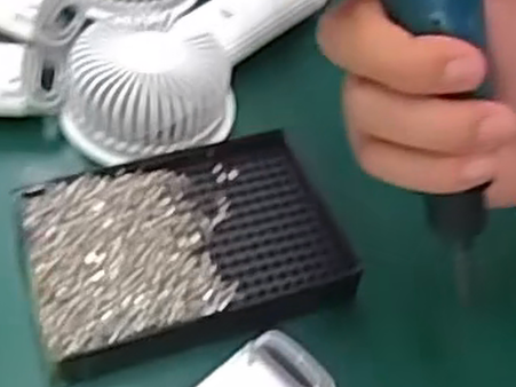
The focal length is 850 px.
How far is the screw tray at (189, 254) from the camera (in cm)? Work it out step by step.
Edge pixels: (29, 292), (328, 207)
Real size ≈ 13.9 cm
Apparent size = √((328 − 29)² + (292 − 207)²) = 311 px
Depth = focal length × real size ÷ apparent size = 850 × 13.9 ÷ 311 = 38.0 cm
